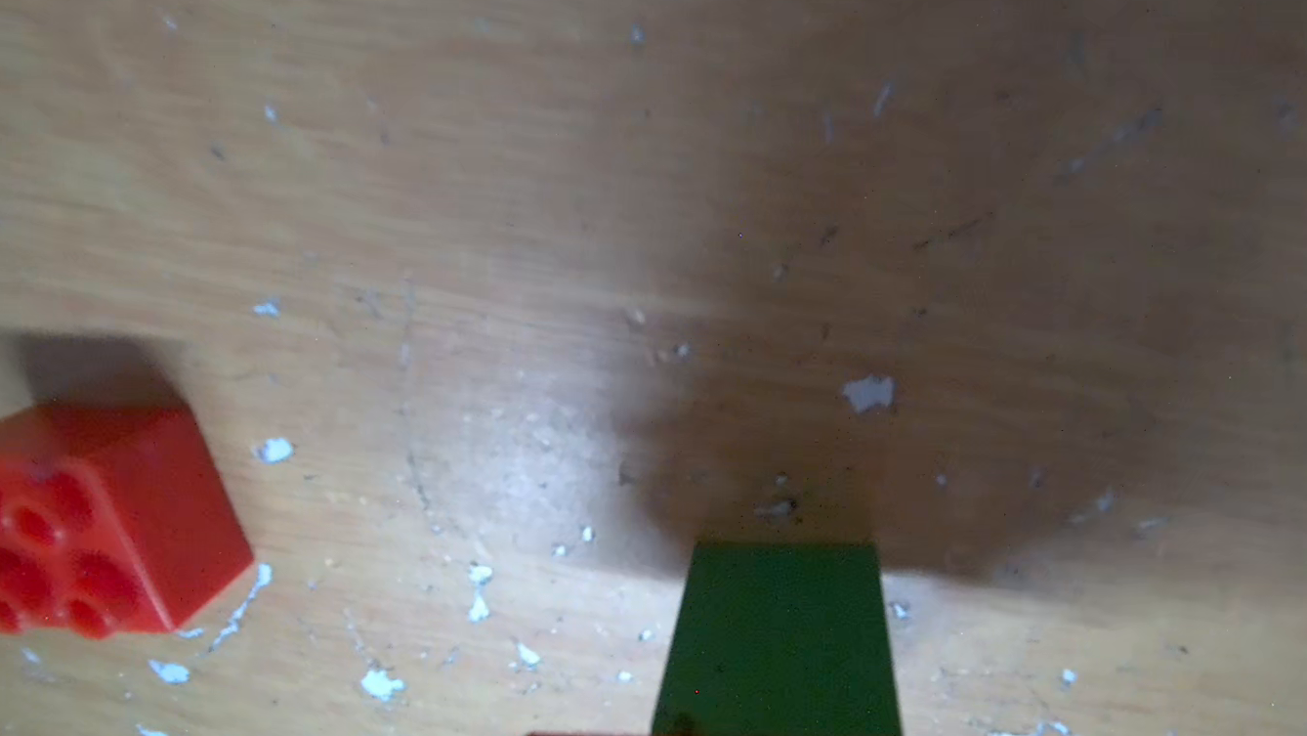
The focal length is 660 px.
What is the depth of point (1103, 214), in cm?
8.5
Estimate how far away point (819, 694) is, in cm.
8.7
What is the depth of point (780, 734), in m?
0.083
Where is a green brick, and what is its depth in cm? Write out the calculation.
Position in the image: (778, 668)
Edges: (674, 637), (889, 644)
Apparent span = sqrt((889 - 674)^2 + (644 - 637)^2) = 215 px
Physical span ≈ 3.1 cm
Distance = focal length * physical span / apparent span = 660 * 3.1 / 215 = 9.5 cm
